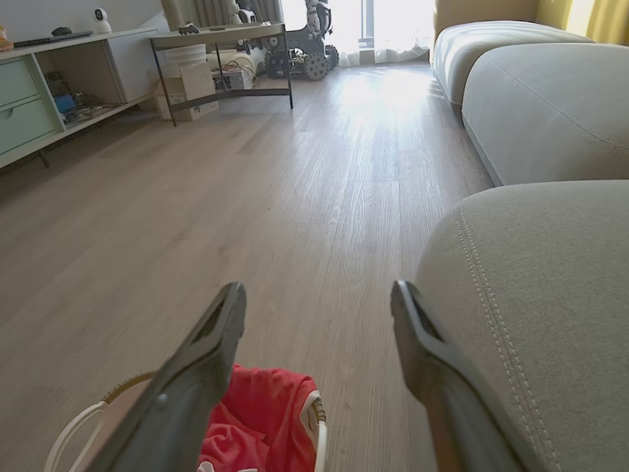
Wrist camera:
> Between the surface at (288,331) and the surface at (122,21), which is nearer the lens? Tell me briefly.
The closer one is the surface at (288,331).
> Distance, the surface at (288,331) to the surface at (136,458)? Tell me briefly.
It comes to 0.71 metres.
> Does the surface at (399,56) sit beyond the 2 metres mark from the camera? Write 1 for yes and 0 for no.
1
